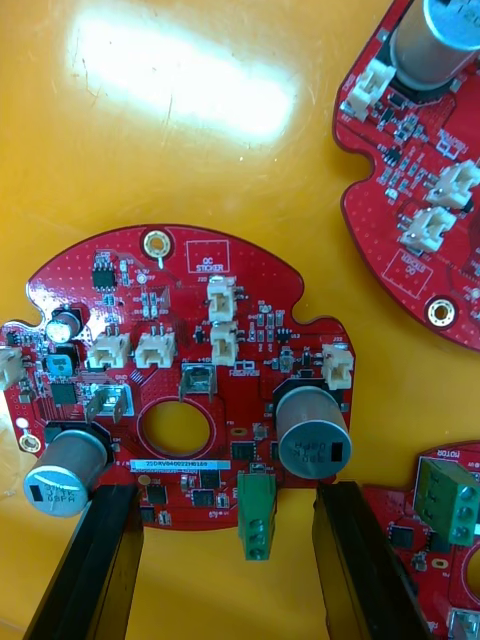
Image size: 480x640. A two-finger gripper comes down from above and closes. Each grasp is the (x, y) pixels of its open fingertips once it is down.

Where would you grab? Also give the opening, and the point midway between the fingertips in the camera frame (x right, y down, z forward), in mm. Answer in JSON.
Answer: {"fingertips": [[230, 396], [386, 404]], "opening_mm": 38, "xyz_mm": [19, 22, 95]}

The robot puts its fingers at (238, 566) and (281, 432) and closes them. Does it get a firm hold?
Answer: No

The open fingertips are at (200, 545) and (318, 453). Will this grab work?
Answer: No

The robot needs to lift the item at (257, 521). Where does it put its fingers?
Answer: [[198, 503], [314, 505]]

